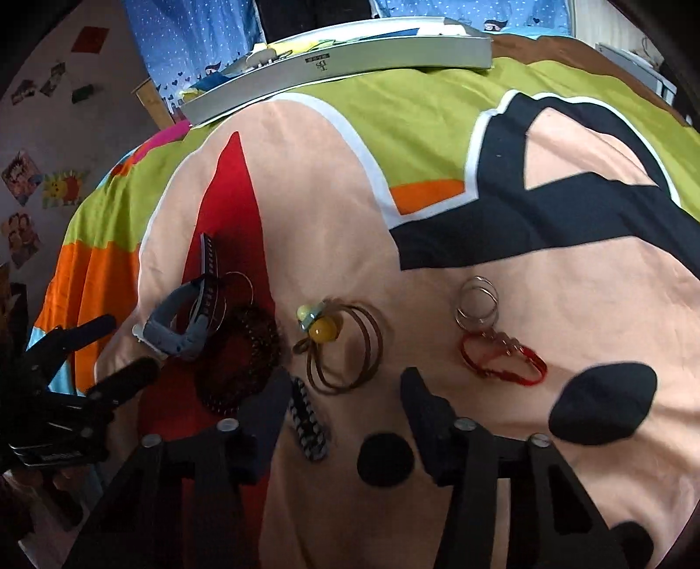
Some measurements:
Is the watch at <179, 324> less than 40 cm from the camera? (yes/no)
Yes
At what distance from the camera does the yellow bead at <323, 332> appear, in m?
About 0.170 m
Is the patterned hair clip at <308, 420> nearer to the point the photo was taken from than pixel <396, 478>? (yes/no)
No
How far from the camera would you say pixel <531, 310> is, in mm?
About 138 mm
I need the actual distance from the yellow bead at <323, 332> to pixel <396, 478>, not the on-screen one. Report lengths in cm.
About 9.8 cm
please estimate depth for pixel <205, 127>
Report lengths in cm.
About 24.7 cm
